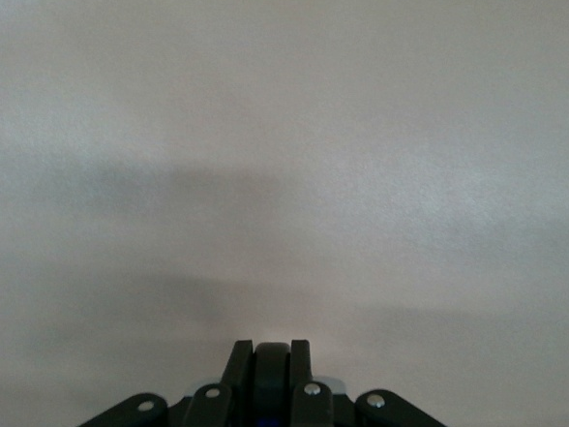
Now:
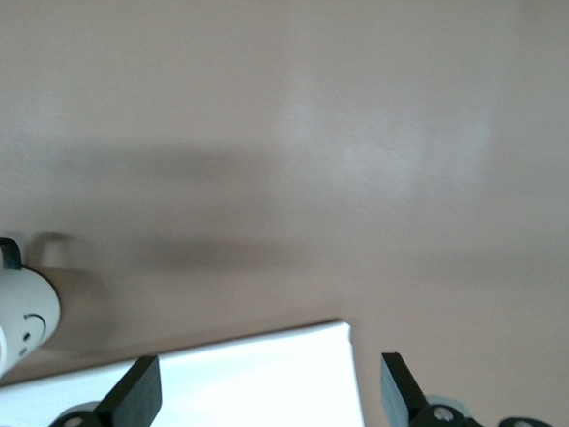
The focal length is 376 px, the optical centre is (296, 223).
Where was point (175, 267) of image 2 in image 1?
[435, 332]
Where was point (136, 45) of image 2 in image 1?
[432, 12]
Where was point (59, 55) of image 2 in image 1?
[322, 15]
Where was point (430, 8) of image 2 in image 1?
out of view
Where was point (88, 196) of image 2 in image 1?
[328, 217]
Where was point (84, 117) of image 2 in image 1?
[342, 104]
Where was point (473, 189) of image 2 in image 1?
out of view
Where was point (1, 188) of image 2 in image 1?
[205, 193]
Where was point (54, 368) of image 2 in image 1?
out of view
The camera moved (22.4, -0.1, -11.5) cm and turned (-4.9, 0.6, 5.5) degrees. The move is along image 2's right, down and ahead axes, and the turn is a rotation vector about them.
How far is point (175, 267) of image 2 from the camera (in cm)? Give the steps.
Match in image 1: (435, 332)
Lens distortion: small
With the camera's turn undone = (435, 332) rotated by (4.9, -0.6, -5.5) degrees = (436, 284)
Shift in x = 436 - 175 = 261 px
Pixels from centre = 436 - 296 = 140 px
Depth = (focal length × move right - pixels from centre × move ahead) / shift = (376 × 22.4 - 140 × (-11.5)) / 261 = (8422.4 - (-1610)) / 261 = 10032.4 / 261 = 38.4 cm
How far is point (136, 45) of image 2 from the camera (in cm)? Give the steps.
Match in image 1: (432, 12)
Lens distortion: small
With the camera's turn undone = (432, 12) rotated by (4.9, -0.6, -5.5) degrees = (412, -44)
Shift in x = 412 - 136 = 276 px
Pixels from centre = 412 - 296 = 116 px
Depth = (focal length × move right - pixels from centre × move ahead) / shift = (376 × 22.4 - 116 × (-11.5)) / 276 = (8422.4 - (-1334)) / 276 = 9756.4 / 276 = 35.3 cm
